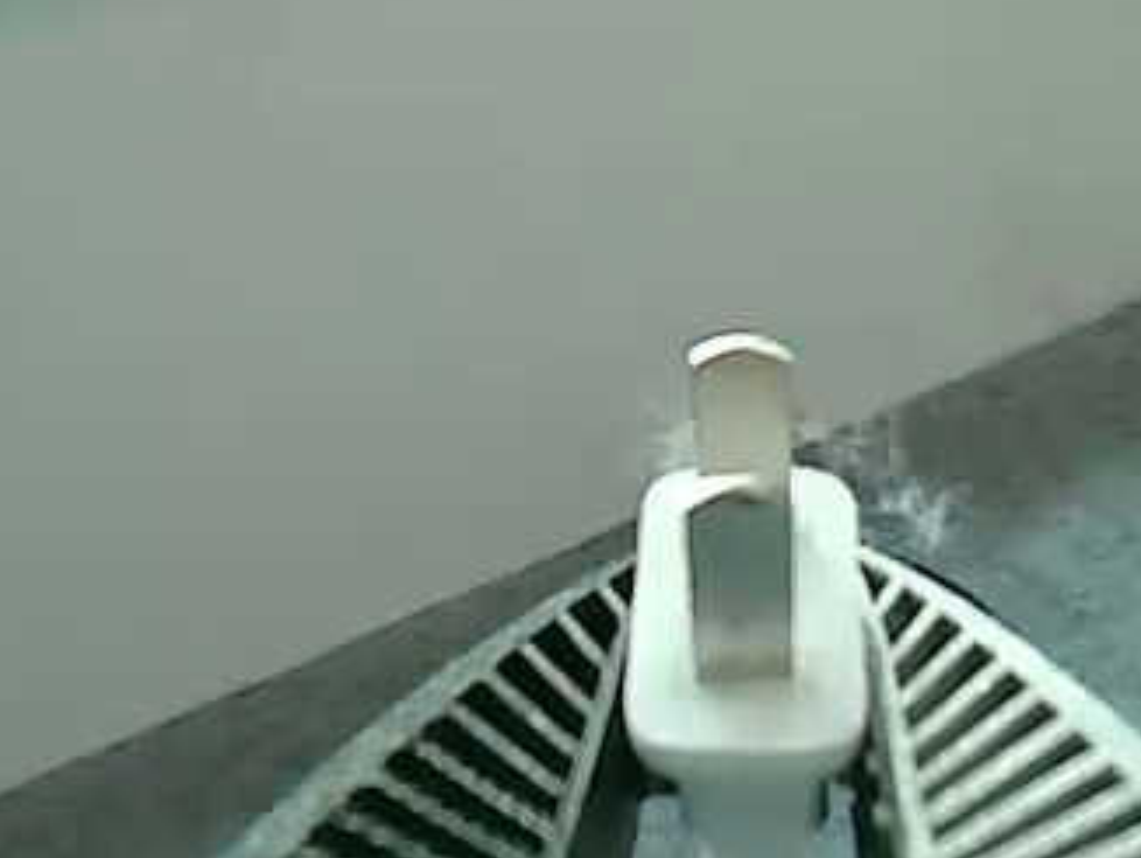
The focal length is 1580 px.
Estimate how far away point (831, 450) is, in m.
0.545
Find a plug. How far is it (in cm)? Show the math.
Position in the image: (747, 635)
Opposite edges: (628, 658), (866, 658)
Size in the image = 866 - 628 = 238 px
Physical size ≈ 1.7 cm
Distance from the camera = focal length · physical size / size in the image = 1580 · 1.7 / 238 = 11.3 cm
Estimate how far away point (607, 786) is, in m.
0.105
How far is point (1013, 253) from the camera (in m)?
0.572
